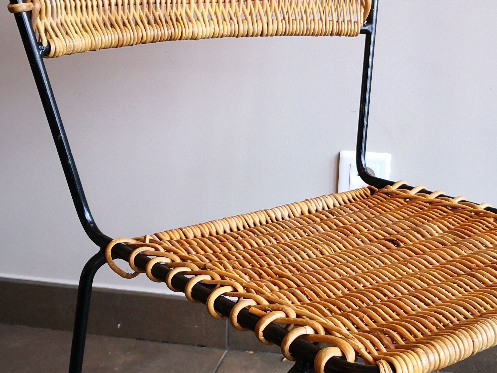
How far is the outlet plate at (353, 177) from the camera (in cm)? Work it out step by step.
Endpoints: (338, 171), (390, 171)
True size ≈ 8.4 cm
Size in pixels = 390 - 338 = 52 px
Focal length ≈ 760 px
Distance from the camera = focal length × true size / size in pixels = 760 × 8.4 / 52 = 122.8 cm
